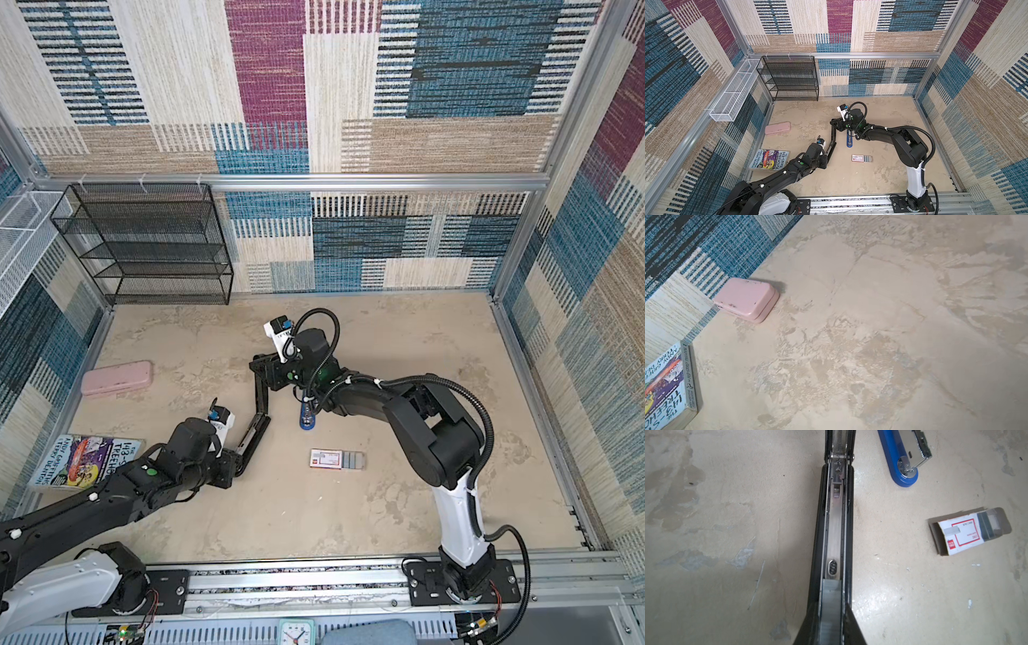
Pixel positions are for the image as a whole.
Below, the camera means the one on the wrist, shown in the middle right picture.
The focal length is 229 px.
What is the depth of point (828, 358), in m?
0.275
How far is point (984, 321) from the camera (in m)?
0.204
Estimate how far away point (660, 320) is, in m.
0.521
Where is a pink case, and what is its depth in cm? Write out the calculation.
Pixel: (746, 299)
Opposite edges: (737, 316), (755, 280)
Span in the image = sqrt((755 - 737)**2 + (316 - 280)**2) = 40 px
True span ~ 7.2 cm
Distance = focal length * true span / span in the image = 229 * 7.2 / 40 = 41.2 cm
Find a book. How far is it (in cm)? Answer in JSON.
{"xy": [656, 406], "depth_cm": 38.1}
